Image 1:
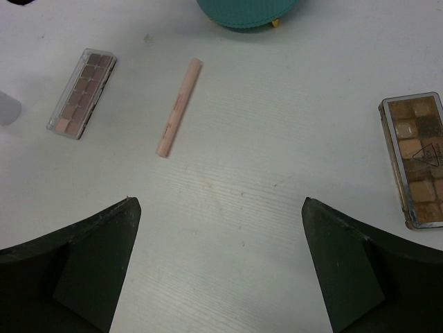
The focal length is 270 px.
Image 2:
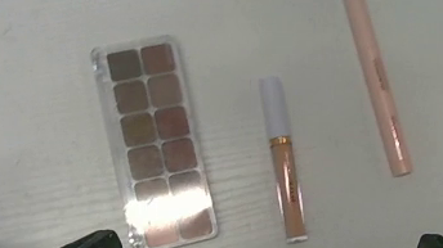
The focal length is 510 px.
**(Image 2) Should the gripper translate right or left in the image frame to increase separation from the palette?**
right

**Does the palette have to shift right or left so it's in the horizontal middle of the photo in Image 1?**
right

